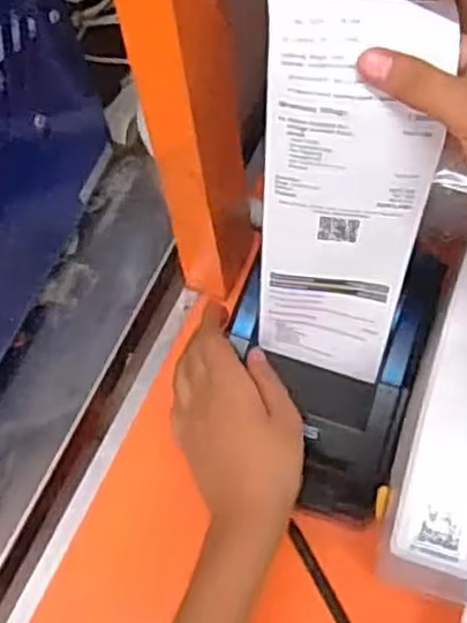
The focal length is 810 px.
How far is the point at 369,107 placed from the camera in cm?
33.7

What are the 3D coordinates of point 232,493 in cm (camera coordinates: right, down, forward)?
(0.0, 10.1, 45.9)

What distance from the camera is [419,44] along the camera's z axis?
0.318 m

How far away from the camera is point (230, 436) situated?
1.554 ft

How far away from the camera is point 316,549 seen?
1.763ft

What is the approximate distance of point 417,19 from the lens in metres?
0.316

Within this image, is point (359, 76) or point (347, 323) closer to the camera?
point (359, 76)

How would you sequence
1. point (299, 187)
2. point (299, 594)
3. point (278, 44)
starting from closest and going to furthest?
point (278, 44)
point (299, 187)
point (299, 594)

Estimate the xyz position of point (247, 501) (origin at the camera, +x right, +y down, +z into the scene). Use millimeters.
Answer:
(8, 104, 451)

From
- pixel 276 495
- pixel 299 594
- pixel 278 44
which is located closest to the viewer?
pixel 278 44

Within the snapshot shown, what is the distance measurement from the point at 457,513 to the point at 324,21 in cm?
24.5

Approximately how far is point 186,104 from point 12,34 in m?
0.125

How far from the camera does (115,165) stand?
66.4 centimetres

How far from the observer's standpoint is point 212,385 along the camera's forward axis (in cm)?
49.5

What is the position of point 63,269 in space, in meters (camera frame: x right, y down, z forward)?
(-0.129, -0.033, 0.640)

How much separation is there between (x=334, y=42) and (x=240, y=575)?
274 millimetres

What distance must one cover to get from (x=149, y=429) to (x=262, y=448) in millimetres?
141

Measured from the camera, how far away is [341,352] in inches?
20.13

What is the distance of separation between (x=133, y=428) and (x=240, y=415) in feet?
0.449

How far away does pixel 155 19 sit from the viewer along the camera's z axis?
0.367 meters

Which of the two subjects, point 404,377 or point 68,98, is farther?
point 68,98

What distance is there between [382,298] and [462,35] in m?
0.172

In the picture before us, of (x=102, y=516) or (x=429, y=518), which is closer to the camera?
(x=429, y=518)
